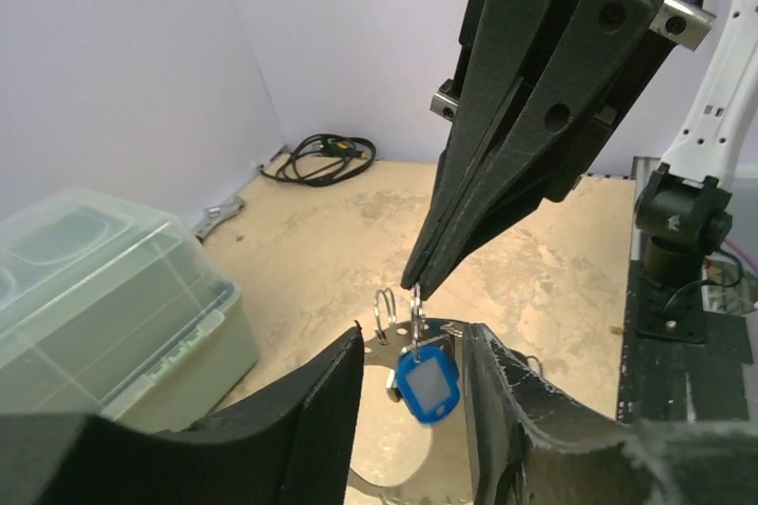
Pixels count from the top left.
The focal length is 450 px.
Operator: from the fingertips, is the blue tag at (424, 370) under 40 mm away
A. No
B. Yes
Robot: B. Yes
